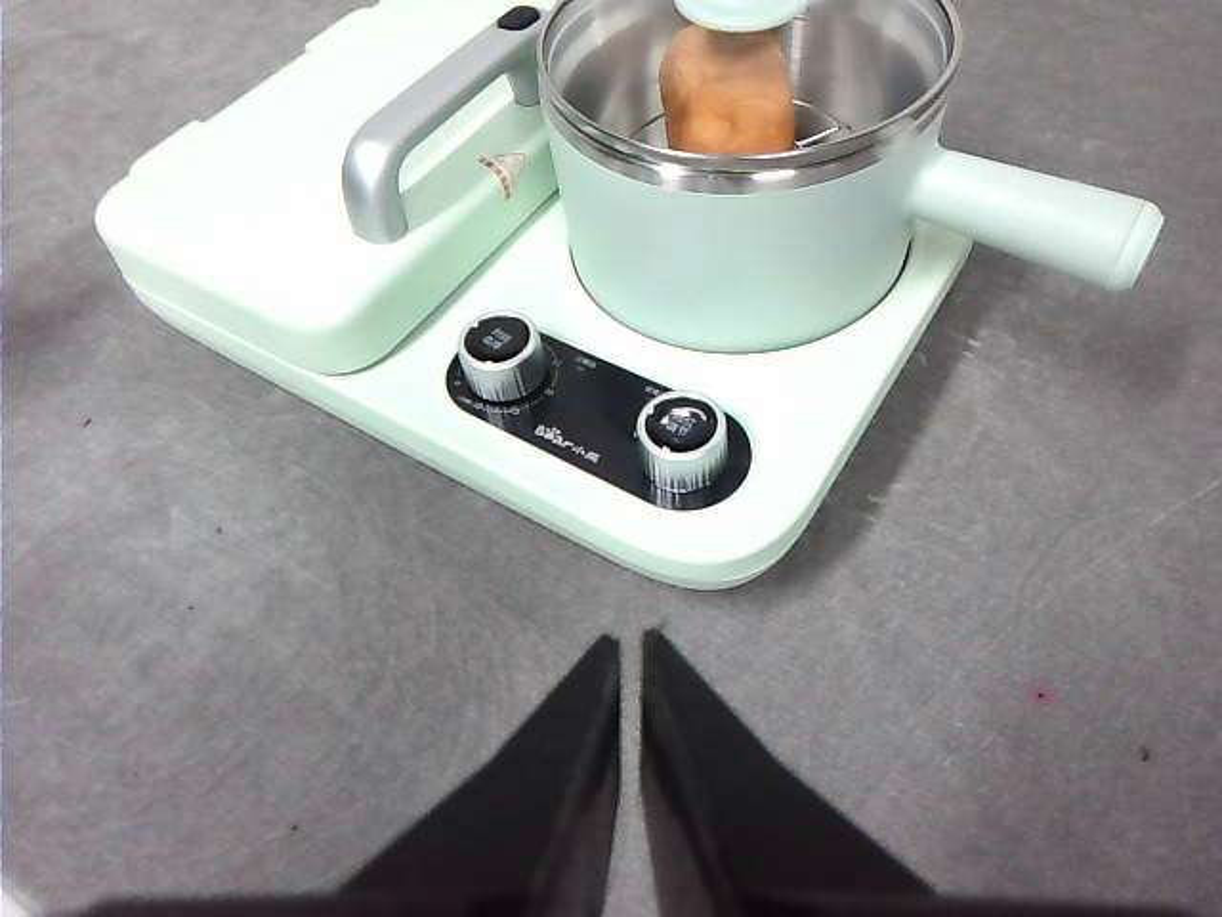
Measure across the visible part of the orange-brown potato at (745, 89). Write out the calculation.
True size ~ 5.0 cm
Endpoints: (663, 89), (791, 89)
Size in pixels = 791 - 663 = 128 px
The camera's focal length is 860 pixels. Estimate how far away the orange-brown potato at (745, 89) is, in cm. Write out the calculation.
Depth = focal length * true size / size in pixels = 860 * 5.0 / 128 = 33.6 cm
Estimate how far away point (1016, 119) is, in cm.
52.3
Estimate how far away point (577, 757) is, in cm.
8.6
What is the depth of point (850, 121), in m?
0.38
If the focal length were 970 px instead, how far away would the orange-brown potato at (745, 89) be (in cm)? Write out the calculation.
Depth = focal length * true size / size in pixels = 970 * 5.0 / 128 = 37.9 cm
